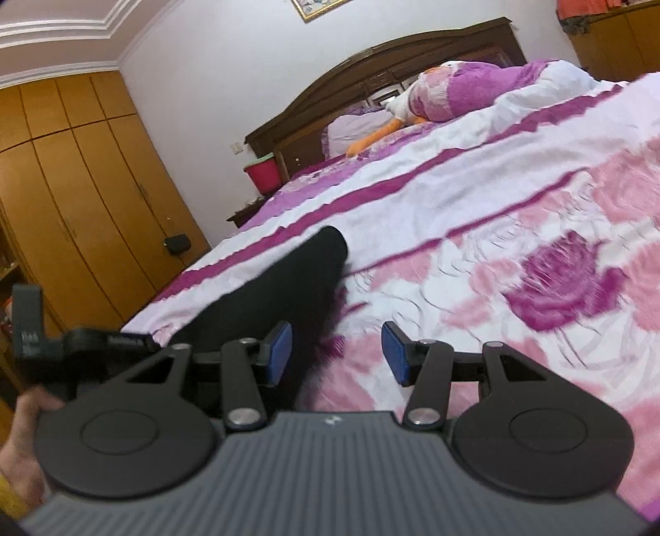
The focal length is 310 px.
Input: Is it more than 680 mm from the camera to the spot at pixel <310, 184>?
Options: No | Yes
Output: Yes
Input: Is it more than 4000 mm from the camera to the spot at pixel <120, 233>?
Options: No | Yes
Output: No
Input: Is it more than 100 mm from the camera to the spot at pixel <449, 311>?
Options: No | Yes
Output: Yes
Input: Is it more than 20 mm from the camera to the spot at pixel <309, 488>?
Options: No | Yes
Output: Yes
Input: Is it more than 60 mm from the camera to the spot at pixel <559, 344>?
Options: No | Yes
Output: Yes
